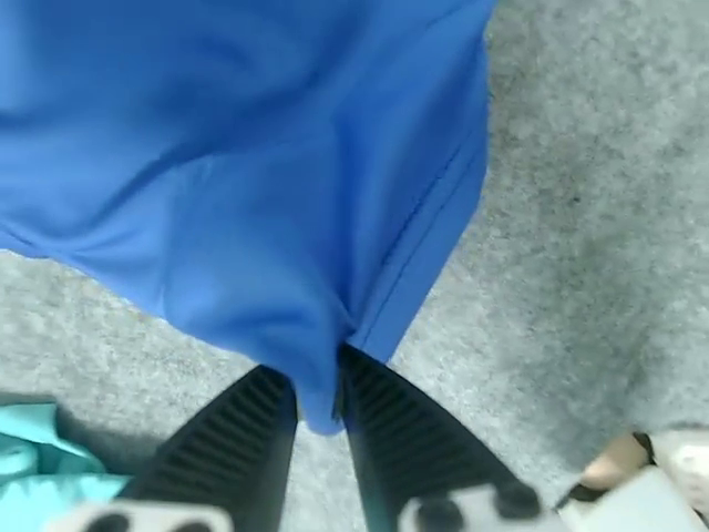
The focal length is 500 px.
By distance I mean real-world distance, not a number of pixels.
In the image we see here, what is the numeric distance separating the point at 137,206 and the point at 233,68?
0.050 metres

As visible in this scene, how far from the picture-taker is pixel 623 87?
6.47 inches

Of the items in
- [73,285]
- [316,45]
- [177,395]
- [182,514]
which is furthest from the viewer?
[177,395]

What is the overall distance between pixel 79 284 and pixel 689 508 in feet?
0.850

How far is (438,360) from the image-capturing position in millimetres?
205

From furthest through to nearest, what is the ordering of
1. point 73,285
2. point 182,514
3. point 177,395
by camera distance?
point 177,395 > point 73,285 > point 182,514

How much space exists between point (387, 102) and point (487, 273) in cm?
7.9

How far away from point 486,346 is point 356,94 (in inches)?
4.44

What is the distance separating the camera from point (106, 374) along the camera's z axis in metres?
0.203

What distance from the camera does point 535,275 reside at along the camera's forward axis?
0.626ft

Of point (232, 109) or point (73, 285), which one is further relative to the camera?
point (73, 285)

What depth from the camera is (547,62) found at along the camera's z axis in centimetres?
16.1

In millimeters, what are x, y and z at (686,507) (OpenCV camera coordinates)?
(137, 98, 203)

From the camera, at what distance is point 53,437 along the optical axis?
20.0 centimetres

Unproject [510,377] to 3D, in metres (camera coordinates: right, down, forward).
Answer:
(0.066, 0.046, 0.208)

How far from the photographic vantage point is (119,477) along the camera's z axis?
0.672ft

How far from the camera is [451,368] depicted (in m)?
0.207

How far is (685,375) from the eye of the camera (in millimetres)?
207

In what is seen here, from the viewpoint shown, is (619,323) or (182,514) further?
(619,323)

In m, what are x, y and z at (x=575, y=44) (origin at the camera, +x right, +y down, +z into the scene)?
(0.071, -0.071, 0.159)

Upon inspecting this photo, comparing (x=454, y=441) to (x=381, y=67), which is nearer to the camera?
(x=454, y=441)

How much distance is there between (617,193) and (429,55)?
8.8 centimetres
